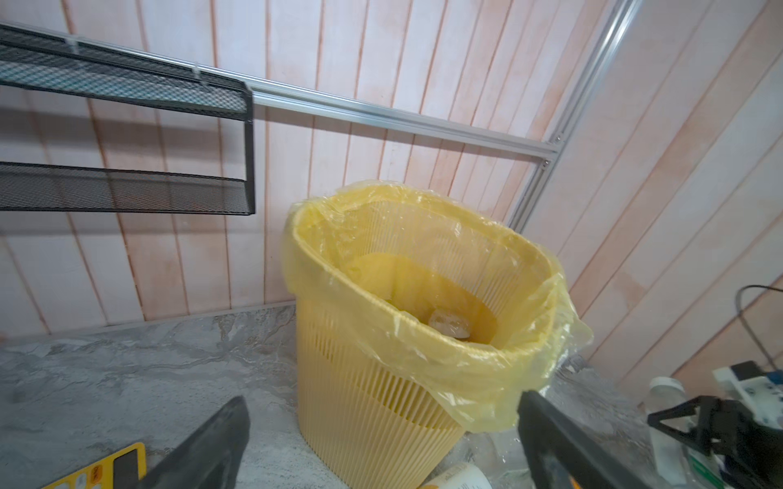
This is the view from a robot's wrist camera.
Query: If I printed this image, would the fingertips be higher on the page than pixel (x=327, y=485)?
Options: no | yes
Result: yes
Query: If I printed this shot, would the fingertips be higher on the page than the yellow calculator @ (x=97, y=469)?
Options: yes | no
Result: yes
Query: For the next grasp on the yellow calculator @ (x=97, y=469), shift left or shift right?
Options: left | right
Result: left
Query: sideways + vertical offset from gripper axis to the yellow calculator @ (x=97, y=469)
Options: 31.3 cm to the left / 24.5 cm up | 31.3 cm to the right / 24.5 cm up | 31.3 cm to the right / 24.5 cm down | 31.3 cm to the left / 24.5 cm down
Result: 31.3 cm to the left / 24.5 cm down
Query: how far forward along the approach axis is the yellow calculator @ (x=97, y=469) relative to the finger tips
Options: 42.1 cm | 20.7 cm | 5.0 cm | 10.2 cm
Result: 10.2 cm
